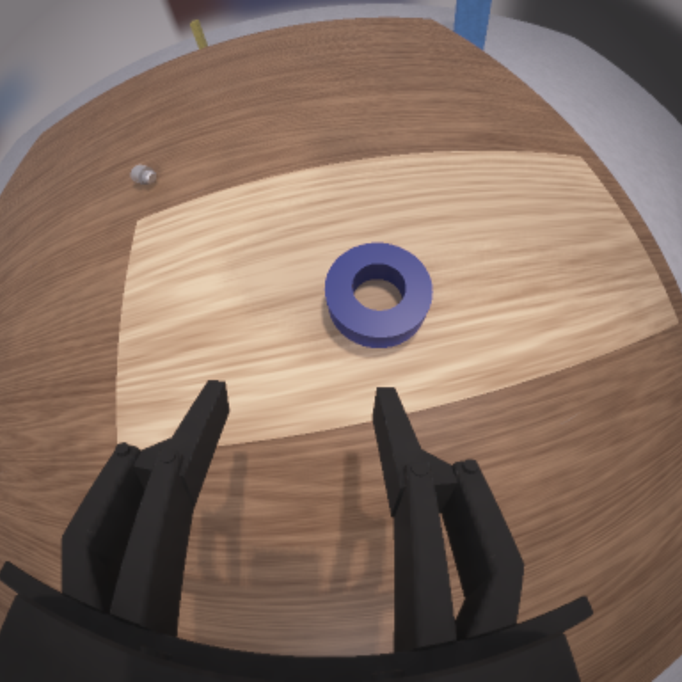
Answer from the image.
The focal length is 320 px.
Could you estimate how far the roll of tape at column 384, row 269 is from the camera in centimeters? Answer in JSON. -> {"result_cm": 19.2}
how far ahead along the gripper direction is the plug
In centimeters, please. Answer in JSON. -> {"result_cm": 21.8}
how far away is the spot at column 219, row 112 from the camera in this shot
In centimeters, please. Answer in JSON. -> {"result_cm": 31.6}
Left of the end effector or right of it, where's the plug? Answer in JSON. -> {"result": "left"}
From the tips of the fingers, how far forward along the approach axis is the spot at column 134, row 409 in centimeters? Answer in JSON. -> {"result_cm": 5.8}
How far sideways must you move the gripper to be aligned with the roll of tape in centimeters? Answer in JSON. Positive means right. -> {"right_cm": 4.7}
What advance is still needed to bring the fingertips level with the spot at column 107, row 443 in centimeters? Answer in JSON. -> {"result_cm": 4.1}
